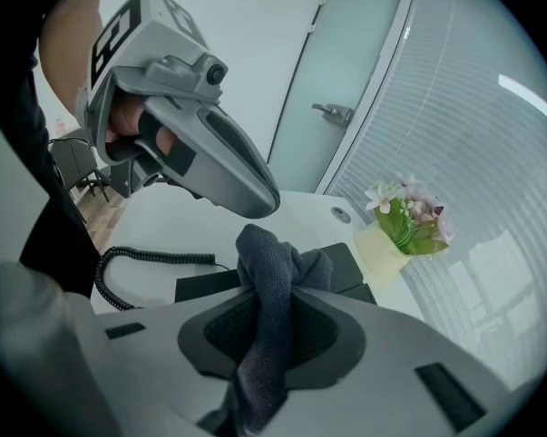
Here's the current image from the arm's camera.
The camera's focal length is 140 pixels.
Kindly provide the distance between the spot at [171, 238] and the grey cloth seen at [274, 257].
About 7.0 inches.
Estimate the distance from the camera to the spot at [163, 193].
About 9.4 inches.
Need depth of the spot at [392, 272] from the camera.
About 8.9 inches.
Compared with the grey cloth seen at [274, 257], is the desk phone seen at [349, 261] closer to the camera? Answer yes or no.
No.
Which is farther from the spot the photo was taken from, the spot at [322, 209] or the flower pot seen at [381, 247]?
The spot at [322, 209].
